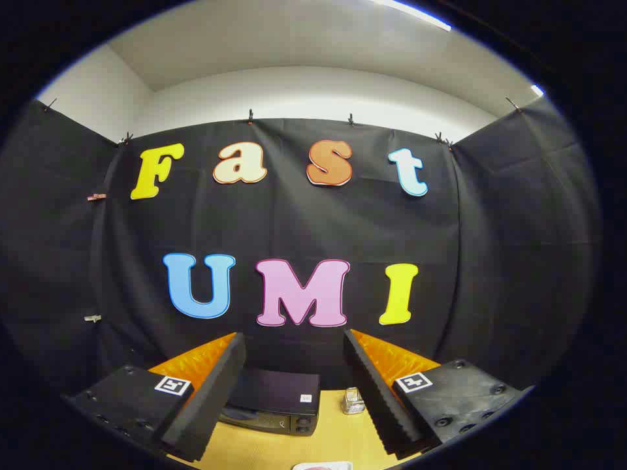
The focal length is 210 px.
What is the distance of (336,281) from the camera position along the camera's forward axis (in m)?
0.781

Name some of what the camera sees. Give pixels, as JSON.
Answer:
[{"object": "pale wooden tabletop", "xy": [290, 447]}, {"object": "strip light", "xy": [413, 12]}, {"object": "black toaster oven", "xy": [273, 408]}]

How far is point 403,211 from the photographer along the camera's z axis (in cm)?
84.7

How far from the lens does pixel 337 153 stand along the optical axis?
854mm

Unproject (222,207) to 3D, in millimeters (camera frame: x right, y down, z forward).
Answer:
(-369, -132, 796)

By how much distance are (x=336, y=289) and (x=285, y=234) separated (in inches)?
12.21

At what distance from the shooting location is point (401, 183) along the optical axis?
0.857m

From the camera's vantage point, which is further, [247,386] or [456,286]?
[456,286]

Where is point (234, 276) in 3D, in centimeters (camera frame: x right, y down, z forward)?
(-30.6, 18.5, 76.3)

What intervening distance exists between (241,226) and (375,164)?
65.4 cm

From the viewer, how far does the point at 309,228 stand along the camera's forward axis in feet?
2.642

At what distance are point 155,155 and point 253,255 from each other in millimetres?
810

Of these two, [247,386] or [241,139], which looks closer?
[247,386]

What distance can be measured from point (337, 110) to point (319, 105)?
10.4cm

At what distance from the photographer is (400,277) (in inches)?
31.81

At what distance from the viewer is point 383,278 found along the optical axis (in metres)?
0.803

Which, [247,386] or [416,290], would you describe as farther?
[416,290]

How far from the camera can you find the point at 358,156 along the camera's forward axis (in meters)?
0.862
